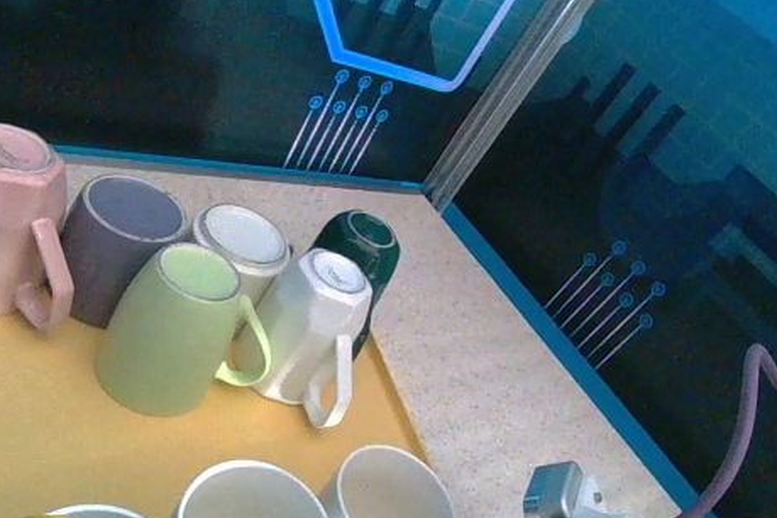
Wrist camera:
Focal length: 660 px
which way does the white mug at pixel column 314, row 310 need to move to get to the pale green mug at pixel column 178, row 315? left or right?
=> left
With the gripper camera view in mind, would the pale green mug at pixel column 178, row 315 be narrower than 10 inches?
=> Yes.
